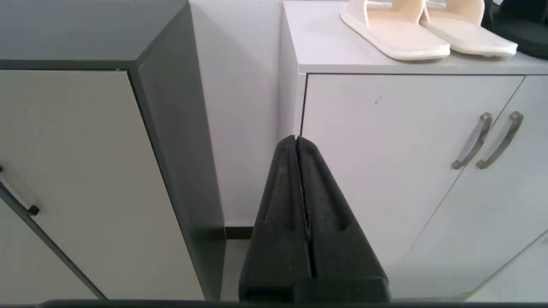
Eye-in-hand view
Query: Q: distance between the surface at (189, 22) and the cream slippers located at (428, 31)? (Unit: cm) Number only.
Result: 35.9
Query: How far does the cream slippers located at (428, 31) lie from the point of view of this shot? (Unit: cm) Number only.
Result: 31.1
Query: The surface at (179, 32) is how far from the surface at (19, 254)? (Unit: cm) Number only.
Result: 48.8
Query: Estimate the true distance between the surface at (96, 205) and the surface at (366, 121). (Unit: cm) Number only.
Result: 40.2
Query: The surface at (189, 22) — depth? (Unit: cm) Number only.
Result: 46.4
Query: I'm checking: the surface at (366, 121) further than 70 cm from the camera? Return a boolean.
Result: false
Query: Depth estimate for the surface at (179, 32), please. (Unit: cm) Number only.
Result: 41.5
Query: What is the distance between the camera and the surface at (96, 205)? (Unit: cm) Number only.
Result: 41.8
